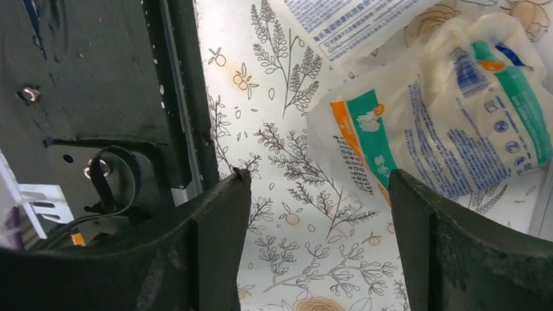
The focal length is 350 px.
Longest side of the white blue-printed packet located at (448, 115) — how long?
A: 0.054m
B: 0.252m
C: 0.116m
C
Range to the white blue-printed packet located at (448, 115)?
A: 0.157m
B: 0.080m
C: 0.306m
A
